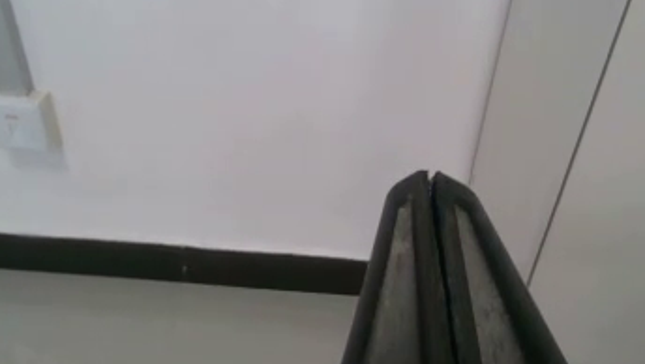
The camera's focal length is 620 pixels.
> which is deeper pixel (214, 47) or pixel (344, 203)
pixel (344, 203)
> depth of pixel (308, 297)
about 38.7in
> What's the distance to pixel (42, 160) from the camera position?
about 35.1in
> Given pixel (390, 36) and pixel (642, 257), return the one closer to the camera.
pixel (642, 257)
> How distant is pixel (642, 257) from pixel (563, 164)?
about 6.1in
